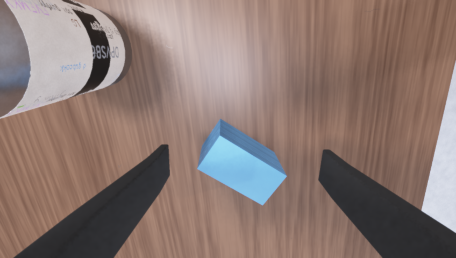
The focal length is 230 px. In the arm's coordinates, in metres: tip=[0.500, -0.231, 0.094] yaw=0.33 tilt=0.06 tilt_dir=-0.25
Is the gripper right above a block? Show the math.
Block: at (241, 163)
Where the gripper would land: (241, 148)
Gap right in the picture: about 0.000 m
Gap up in the picture: about -0.013 m
Picture right, in the arm's axes = (cos(yaw), sin(yaw)) = (cos(0.33), sin(0.33)) = (0.946, 0.324)
Picture up, in the arm's axes = (-sin(yaw), cos(yaw)) = (-0.324, 0.946)
Move = gap right * picture right + gap up * picture up = 0.000 * (0.946, 0.324) + (-0.013) * (-0.324, 0.946) = (0.004, -0.012) m
Goal = tip + move = (0.500, -0.231) + (0.004, -0.012) = (0.504, -0.243) m
Distance to move = sqrt(0.004^2 + (-0.012)^2) = 0.013 m
Lined up (within 0.02 m)? 0.013 < 0.02, so yes
